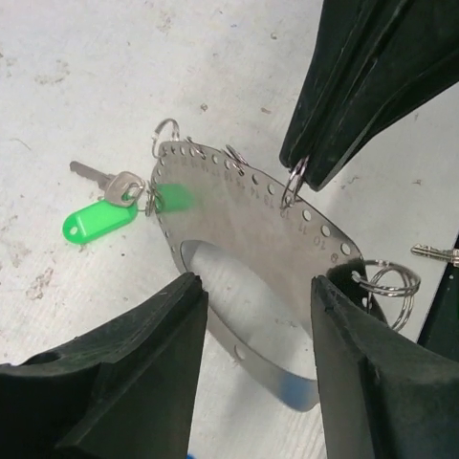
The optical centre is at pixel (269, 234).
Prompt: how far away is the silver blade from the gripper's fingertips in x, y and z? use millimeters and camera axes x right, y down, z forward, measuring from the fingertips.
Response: (-122, -62, 127)

